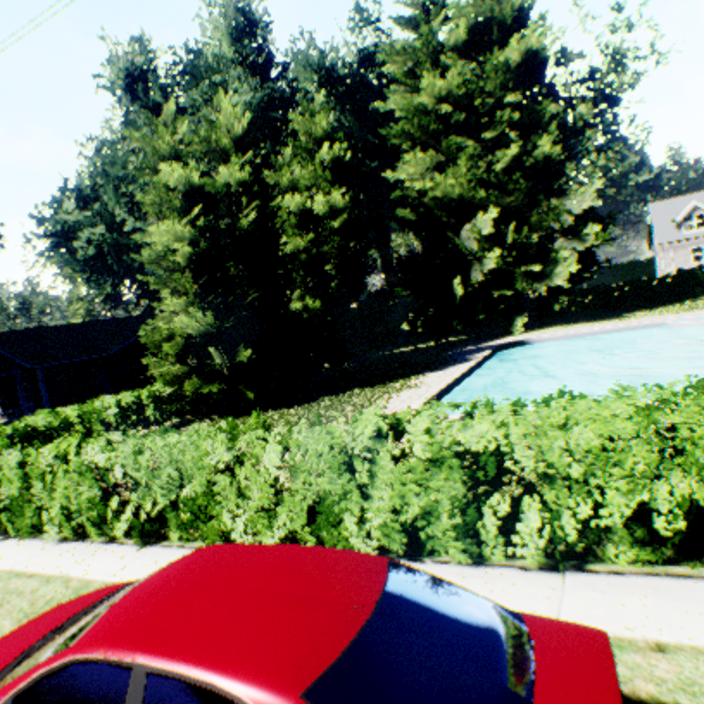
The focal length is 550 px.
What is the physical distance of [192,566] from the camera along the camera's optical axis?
11.7ft

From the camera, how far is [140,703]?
103 inches

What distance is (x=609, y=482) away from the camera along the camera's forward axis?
5.78m

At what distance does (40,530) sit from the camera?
10.1 meters

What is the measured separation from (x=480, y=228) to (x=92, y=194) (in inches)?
1137

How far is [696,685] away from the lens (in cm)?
421

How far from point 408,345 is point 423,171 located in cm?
1274

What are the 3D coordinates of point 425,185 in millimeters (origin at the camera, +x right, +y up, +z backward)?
(4373, 10569, -37064)

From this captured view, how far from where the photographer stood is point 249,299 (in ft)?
81.5

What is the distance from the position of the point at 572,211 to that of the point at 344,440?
32.8m

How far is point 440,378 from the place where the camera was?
2279cm

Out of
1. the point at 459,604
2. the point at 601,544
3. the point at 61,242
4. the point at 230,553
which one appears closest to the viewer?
the point at 459,604

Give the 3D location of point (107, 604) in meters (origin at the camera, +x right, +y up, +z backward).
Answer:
(-1.68, -1.73, -3.49)

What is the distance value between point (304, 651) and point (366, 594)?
0.56 metres

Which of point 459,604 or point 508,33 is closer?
point 459,604

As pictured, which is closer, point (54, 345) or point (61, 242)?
point (54, 345)

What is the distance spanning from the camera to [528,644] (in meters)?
3.06

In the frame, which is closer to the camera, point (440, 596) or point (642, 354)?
point (440, 596)

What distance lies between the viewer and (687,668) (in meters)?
4.40

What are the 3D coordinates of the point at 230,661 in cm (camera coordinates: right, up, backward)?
(-60, -151, -255)

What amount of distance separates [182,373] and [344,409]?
7459mm

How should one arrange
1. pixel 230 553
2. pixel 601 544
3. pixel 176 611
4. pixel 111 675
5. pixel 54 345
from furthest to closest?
pixel 54 345
pixel 601 544
pixel 230 553
pixel 176 611
pixel 111 675

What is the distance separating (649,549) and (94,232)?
135 ft
